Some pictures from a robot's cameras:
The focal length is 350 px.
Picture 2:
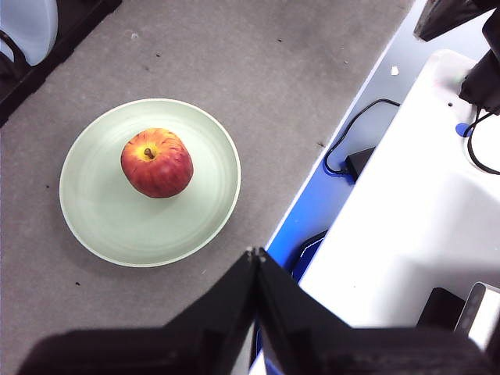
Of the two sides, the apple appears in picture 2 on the left.
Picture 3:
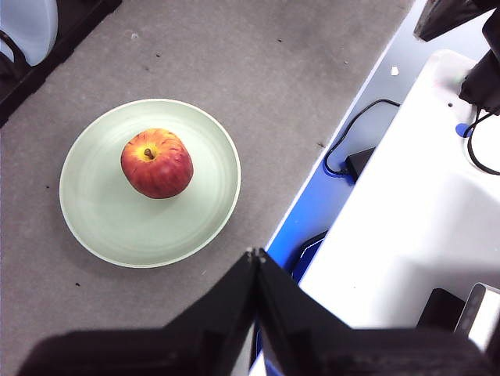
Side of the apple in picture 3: left.
